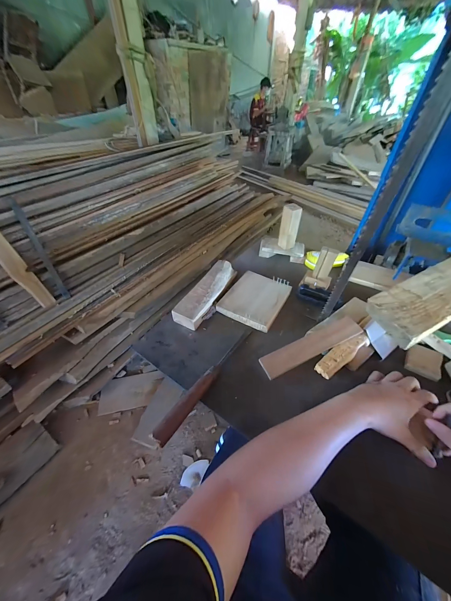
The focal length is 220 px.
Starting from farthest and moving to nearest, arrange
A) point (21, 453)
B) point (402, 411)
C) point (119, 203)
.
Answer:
1. point (119, 203)
2. point (21, 453)
3. point (402, 411)

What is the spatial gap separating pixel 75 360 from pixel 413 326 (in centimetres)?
127.1

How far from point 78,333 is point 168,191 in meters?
0.928

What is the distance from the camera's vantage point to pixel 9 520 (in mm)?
780

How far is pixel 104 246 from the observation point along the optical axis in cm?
117.6

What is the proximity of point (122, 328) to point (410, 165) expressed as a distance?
135.9 cm

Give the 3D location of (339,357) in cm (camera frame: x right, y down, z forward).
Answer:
(23.2, 11.6, 44.8)

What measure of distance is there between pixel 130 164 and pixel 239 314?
4.061 ft

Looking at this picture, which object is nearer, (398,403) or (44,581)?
(398,403)

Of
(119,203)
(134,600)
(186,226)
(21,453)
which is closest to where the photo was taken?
(134,600)

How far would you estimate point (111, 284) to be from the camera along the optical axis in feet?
3.842

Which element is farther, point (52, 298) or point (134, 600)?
point (52, 298)

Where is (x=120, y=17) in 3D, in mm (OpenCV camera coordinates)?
(-617, -1667, 1307)

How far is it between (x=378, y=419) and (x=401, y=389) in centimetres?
6.7

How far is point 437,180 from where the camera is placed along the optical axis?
649 millimetres

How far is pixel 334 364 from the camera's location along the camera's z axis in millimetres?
441

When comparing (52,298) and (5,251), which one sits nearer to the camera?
(5,251)

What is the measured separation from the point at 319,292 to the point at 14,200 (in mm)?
1192

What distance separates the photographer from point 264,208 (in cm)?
205.9

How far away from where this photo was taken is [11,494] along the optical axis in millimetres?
833

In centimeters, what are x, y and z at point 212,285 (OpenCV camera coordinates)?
(-3.6, -4.0, 59.4)

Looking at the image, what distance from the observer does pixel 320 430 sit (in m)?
0.352

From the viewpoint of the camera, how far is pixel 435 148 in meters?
0.624
